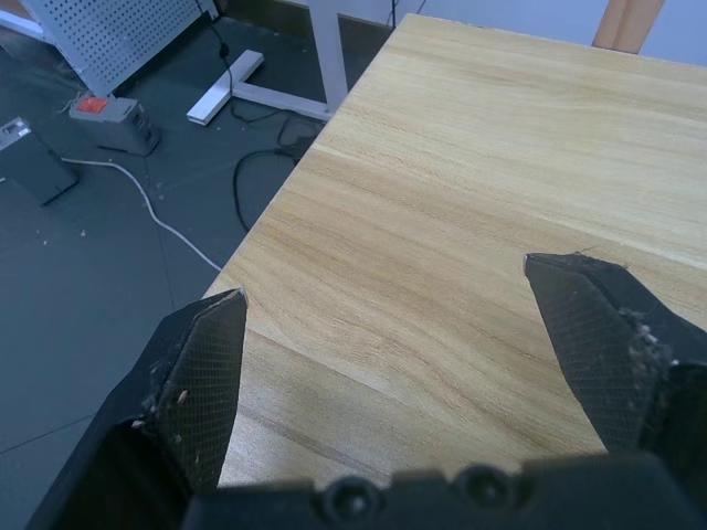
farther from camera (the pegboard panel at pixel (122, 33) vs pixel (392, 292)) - The pegboard panel at pixel (122, 33).
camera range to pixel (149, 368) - 6.9 cm.
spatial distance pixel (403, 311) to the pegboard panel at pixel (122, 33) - 133.9 cm.
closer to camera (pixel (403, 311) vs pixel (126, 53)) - Pixel (403, 311).
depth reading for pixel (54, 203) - 107.7 cm.
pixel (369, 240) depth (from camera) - 17.2 cm.
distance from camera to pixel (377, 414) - 13.7 cm.
